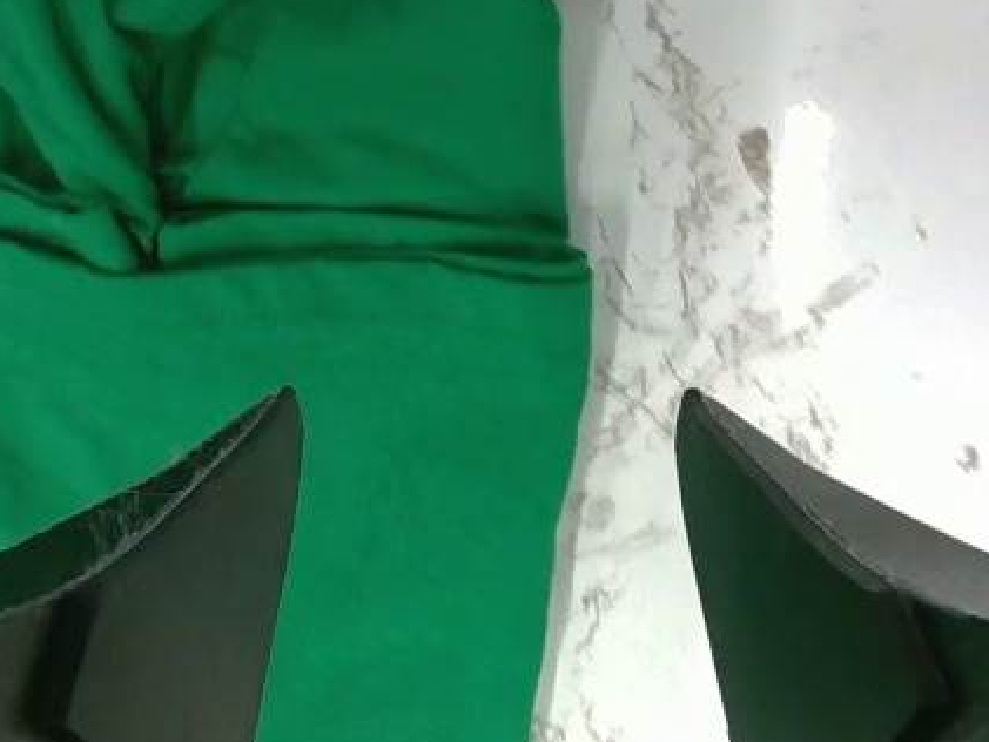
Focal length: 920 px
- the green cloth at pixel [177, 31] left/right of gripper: Left
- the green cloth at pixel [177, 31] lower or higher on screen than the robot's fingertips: Higher
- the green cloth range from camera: 20 centimeters
